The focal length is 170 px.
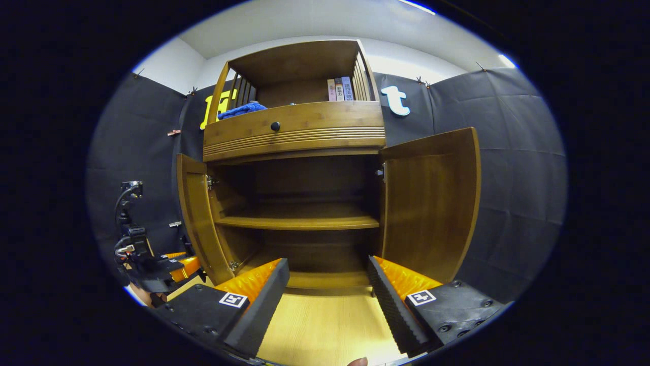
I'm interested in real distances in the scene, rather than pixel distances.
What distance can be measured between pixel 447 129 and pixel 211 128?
4.289ft

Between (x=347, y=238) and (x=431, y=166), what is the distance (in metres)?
0.72

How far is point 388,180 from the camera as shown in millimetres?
368

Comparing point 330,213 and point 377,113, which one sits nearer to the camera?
point 377,113

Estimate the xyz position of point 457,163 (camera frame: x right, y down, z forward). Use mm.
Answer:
(159, -32, 149)

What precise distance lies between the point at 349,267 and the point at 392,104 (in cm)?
110.3

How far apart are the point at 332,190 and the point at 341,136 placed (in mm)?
457

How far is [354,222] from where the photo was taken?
453 mm

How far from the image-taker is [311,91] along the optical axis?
0.74 metres

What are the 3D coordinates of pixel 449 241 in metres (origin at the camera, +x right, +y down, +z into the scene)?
(0.166, 0.083, 0.161)

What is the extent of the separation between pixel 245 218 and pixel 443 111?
1398 mm

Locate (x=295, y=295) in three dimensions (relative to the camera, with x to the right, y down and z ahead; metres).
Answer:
(-0.125, 0.500, 0.516)

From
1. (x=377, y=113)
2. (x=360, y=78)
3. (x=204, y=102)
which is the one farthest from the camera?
(x=204, y=102)

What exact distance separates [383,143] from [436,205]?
245mm

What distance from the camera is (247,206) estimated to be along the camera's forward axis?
0.70 m

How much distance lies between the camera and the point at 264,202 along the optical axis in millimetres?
816

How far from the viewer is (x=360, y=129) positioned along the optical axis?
0.38 m

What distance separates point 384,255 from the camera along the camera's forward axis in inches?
15.76

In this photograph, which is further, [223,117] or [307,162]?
[307,162]

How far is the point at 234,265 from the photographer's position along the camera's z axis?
1.637 feet

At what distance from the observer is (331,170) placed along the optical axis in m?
0.80

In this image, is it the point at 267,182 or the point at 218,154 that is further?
the point at 267,182

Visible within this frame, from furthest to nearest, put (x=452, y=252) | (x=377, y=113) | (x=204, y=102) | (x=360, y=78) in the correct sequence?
(x=204, y=102), (x=360, y=78), (x=377, y=113), (x=452, y=252)
